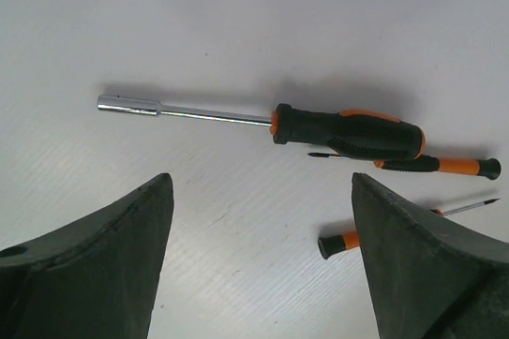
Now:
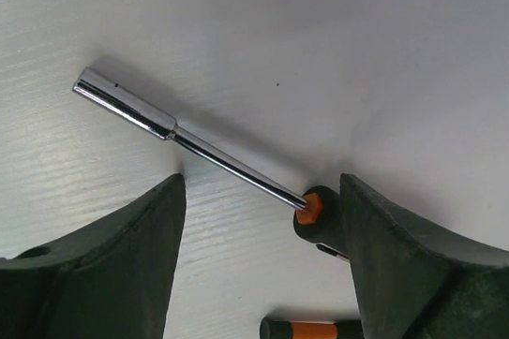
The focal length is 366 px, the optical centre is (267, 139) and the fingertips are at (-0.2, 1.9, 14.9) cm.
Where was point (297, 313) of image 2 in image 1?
[342, 225]
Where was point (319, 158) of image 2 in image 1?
[264, 88]
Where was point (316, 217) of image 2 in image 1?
[277, 124]
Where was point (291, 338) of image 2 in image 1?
[344, 246]
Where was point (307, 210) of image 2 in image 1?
[273, 123]
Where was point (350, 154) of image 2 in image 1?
[285, 74]
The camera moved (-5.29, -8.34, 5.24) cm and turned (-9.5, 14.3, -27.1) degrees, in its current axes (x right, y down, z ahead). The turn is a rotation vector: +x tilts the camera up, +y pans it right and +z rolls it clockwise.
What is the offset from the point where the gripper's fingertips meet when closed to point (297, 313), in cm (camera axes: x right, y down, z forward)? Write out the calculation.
Same point in image 1: (342, 225)
Lens distortion: small
Corrected for the turn = (342, 225) rotated by (9.5, -14.3, 27.1) degrees = (220, 167)
Parallax in y = 167 - 313 = -146 px
Pixels from centre = 167 - 139 = 28 px
Depth = (focal length × move down - pixels from centre × move ahead) / parallax = (366 × (-8.34) - 28 × 5.24) / (-146) = (-3052.44 - 146.72) / (-146) = -3199.16 / (-146) = 21.9 cm
Right of the camera = (x - centre x) × depth / focal length = (297 - 267) × 21.9 / 366 = 1.8 cm
Down from the camera = (y - centre y) × depth / focal length = (313 - 139) × 21.9 / 366 = 10.4 cm
Offset = (right, down, depth) - fingertips = (1.8, 10.4, 21.9) - (-0.2, 1.9, 14.9) = (2.0, 8.5, 7.0) cm
Between the fingers? no
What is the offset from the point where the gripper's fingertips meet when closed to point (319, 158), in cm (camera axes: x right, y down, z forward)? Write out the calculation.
Same point in image 1: (264, 88)
Lens distortion: small
Corrected for the turn = (264, 88) rotated by (9.5, -14.3, 27.1) degrees = (212, 6)
Parallax in y = 6 - 158 = -152 px
Pixels from centre = 6 - 139 = -133 px
Depth = (focal length × move down - pixels from centre × move ahead) / parallax = (366 × (-8.34) - (-133) × 5.24) / (-152) = (-3052.44 - (-696.92)) / (-152) = -2355.52 / (-152) = 15.5 cm
Right of the camera = (x - centre x) × depth / focal length = (319 - 267) × 15.5 / 366 = 2.2 cm
Down from the camera = (y - centre y) × depth / focal length = (158 - 139) × 15.5 / 366 = 0.8 cm
Offset = (right, down, depth) - fingertips = (2.2, 0.8, 15.5) - (-0.2, 1.9, 14.9) = (2.4, -1.1, 0.6) cm
Between the fingers? maybe
